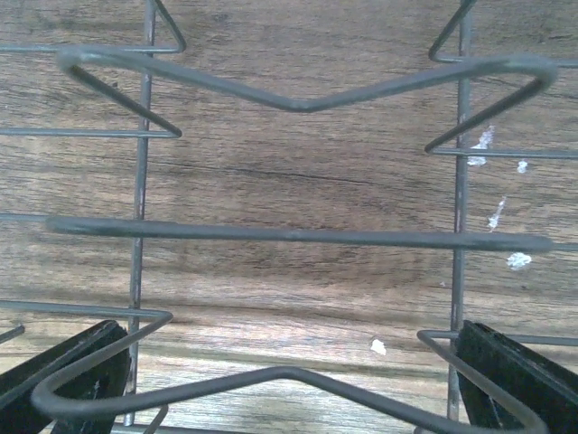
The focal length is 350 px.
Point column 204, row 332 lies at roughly 5.6 in from the camera.
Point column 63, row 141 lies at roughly 5.8 in from the camera.
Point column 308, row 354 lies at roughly 5.5 in from the camera.
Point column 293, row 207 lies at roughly 5.5 in from the camera.
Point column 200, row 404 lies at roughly 5.6 in from the camera.
